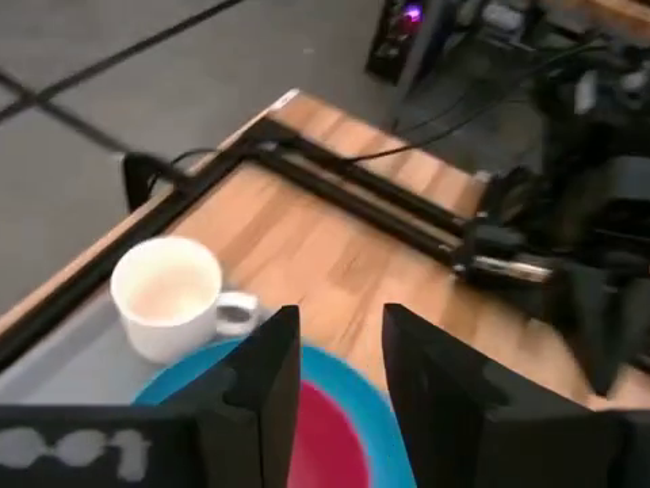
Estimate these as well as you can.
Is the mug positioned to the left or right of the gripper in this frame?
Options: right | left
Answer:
left
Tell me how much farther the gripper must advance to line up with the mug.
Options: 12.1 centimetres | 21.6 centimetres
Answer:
21.6 centimetres
